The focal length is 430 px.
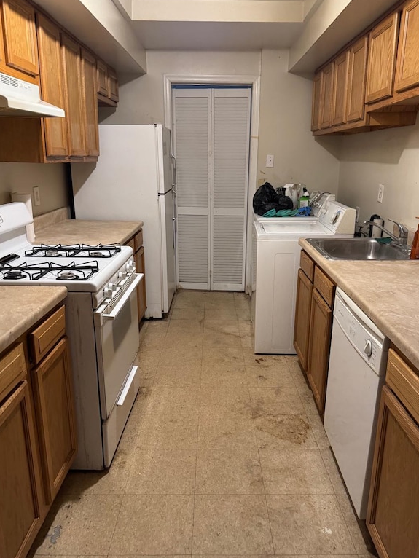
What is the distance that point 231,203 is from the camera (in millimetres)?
4396

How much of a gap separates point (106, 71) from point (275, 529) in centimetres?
342

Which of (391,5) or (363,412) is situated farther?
(391,5)

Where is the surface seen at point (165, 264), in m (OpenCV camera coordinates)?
(-0.38, -0.13, 3.76)

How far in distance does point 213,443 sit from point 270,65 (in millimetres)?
3354

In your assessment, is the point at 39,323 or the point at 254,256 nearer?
the point at 39,323

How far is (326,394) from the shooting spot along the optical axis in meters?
2.18

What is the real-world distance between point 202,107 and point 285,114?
0.78 m

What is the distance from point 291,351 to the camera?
124 inches

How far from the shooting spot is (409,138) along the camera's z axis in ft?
8.33

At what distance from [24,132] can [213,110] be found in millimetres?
2306

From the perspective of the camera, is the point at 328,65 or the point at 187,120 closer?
the point at 328,65

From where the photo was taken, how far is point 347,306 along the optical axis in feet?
5.82

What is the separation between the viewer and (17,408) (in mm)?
1362

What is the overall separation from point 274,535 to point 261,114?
139 inches

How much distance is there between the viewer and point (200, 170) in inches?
171

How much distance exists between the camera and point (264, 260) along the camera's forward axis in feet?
9.71

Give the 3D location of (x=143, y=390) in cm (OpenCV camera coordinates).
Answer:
(-41, 70, 270)

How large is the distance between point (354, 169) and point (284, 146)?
2.58 feet

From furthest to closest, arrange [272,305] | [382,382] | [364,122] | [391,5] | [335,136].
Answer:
[335,136] → [272,305] → [364,122] → [391,5] → [382,382]

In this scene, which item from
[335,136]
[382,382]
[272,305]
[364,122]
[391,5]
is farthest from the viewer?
[335,136]

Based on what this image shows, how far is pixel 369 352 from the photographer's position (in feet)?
4.90

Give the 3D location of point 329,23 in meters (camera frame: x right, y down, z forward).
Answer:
(0.70, -1.48, 2.53)
